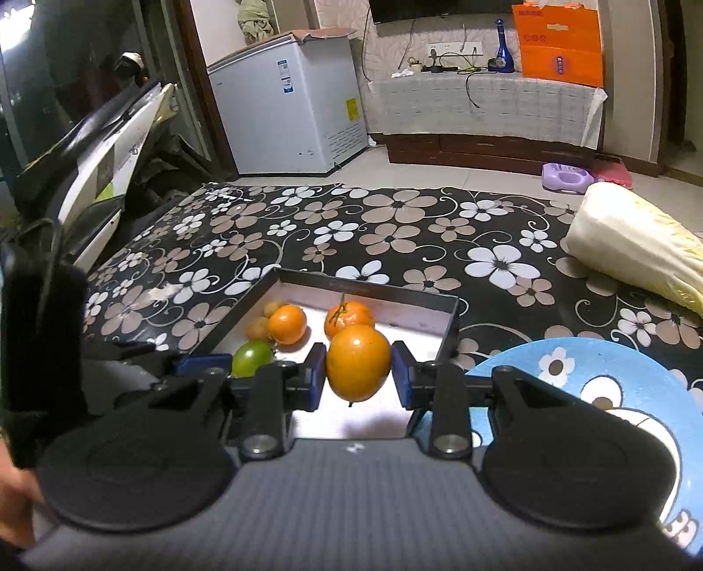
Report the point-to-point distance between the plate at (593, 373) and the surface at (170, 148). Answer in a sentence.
The actual distance between the plate at (593, 373) and the surface at (170, 148) is close to 145.1cm.
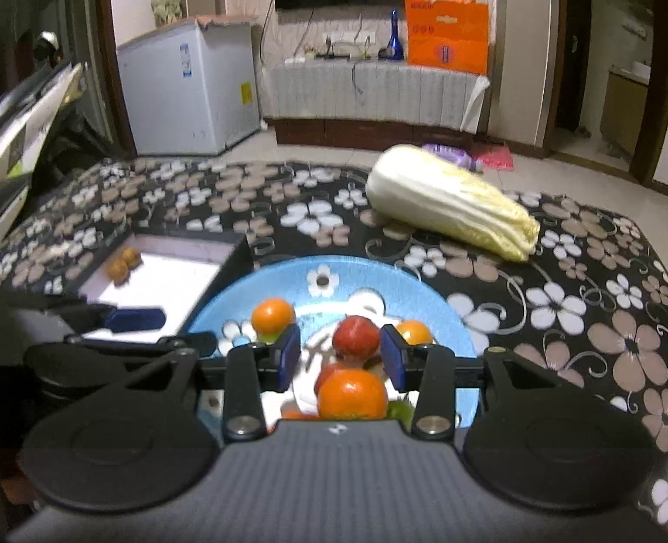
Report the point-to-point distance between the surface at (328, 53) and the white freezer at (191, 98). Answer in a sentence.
The actual distance between the surface at (328, 53) and the white freezer at (191, 98) is close to 89.3cm.
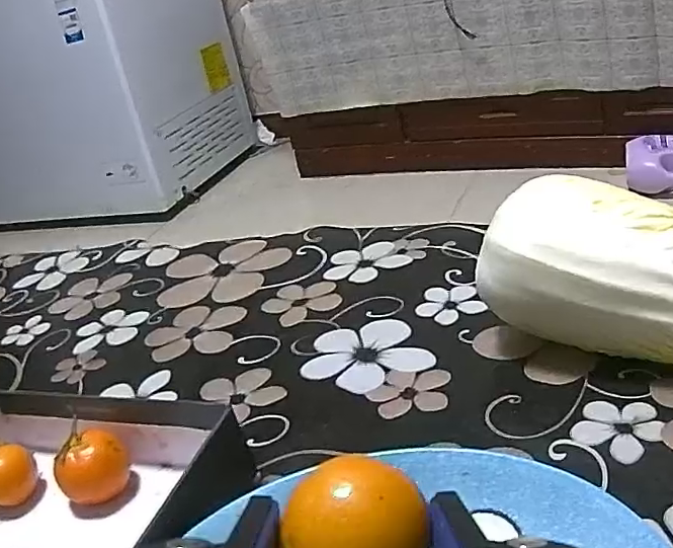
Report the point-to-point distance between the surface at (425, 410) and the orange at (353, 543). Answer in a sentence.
The actual distance between the surface at (425, 410) and the orange at (353, 543) is close to 25.0cm.
